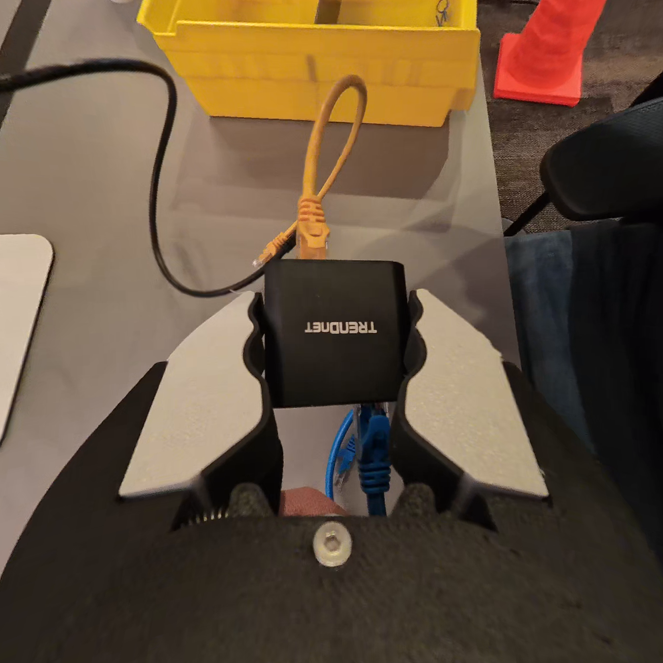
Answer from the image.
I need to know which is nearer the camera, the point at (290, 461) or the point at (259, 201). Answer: The point at (290, 461).
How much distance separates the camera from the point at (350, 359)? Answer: 10.9 cm.
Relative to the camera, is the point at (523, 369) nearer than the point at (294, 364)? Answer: Nope.
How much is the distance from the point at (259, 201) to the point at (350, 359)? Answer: 27.8 cm.
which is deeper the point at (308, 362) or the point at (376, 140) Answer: The point at (376, 140).
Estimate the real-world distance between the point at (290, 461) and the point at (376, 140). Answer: 33.0 cm.
